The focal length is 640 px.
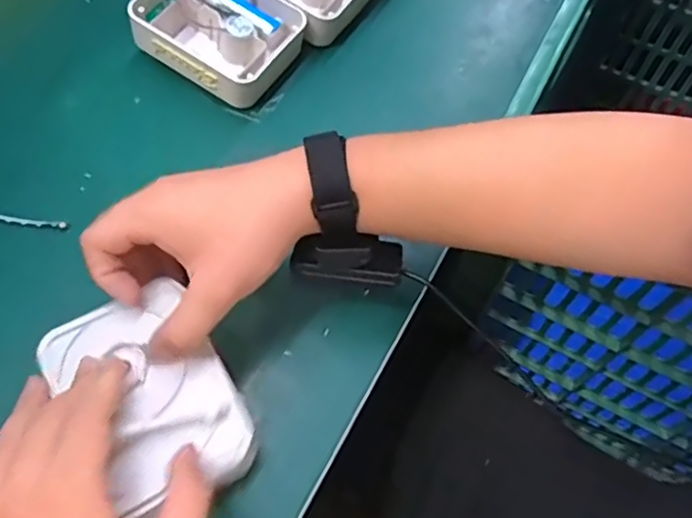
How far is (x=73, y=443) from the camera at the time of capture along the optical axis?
1.051 ft

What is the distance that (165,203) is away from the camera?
38.0 centimetres

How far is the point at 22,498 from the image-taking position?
299mm

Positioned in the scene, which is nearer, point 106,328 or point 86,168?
point 106,328

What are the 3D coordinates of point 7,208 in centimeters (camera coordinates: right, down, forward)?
(-25.9, -3.9, 48.2)

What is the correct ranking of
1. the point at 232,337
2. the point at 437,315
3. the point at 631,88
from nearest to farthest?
the point at 232,337
the point at 437,315
the point at 631,88

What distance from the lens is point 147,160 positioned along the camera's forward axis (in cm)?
51.4

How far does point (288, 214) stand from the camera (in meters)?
0.38

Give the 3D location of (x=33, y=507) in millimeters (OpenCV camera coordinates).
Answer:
(-140, 110, 295)

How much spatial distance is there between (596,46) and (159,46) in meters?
0.58

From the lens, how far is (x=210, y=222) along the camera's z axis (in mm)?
378

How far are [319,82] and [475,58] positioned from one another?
0.476 feet

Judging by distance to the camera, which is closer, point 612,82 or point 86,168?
point 86,168

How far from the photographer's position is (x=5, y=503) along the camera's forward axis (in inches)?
11.77

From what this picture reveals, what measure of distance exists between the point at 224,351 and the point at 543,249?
0.22 meters

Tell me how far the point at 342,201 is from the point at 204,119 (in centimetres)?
22.0

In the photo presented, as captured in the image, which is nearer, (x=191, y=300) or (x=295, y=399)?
(x=191, y=300)

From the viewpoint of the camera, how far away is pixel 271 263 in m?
0.38

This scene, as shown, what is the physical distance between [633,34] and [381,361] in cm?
57.8

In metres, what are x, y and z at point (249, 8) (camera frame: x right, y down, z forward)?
(-0.087, -0.225, 0.551)

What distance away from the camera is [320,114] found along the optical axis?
54.2 cm

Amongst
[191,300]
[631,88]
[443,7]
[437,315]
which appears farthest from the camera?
[631,88]

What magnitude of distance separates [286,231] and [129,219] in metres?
0.09
